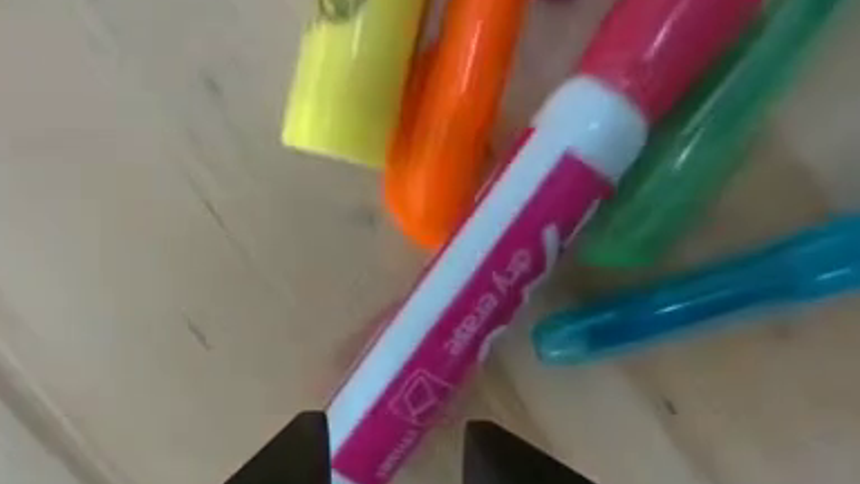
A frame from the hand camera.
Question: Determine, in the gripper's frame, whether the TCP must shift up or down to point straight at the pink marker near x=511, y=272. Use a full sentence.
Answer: In the end effector's frame, pointing straight at the pink marker near x=511, y=272 requires the gripper to move up.

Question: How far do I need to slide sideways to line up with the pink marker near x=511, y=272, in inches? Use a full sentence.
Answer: With respect to the gripper tips, the lateral displacement of the pink marker near x=511, y=272 is 0.7in to the right.

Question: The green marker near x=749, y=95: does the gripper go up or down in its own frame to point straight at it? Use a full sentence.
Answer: In the end effector's frame, the vertical direction toward the green marker near x=749, y=95 is up.

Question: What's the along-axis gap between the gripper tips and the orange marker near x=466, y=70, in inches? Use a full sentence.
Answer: The approach depth from the fingertips to the orange marker near x=466, y=70 is about 1.1in.

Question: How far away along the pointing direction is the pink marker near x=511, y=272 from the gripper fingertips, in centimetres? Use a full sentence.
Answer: Depth-wise, along the approach, the pink marker near x=511, y=272 lies in front of the fingers by 1.5cm.

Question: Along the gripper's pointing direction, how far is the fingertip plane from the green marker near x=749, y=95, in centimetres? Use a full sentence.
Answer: The axial distance from the jaws to the green marker near x=749, y=95 is 2.4cm.

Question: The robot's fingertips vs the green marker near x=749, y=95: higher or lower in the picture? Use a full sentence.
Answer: The robot's fingertips are lower in the picture.

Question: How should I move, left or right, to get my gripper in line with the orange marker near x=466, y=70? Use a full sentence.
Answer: Compared with the jaws, the orange marker near x=466, y=70 is off to the right.

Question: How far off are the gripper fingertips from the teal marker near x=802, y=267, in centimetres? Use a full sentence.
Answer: From the end effector fingertips to the teal marker near x=802, y=267 it is 7.2cm.

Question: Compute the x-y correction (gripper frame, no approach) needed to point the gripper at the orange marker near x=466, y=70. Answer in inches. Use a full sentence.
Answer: The sideways and vertical offset from the gripper's axis to the orange marker near x=466, y=70 is 0.4in to the right and 2.1in up.

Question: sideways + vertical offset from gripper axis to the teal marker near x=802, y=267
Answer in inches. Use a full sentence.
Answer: The alignment correction needed for the teal marker near x=802, y=267 in the gripper's frame is 2.6in to the right and 0.9in up.

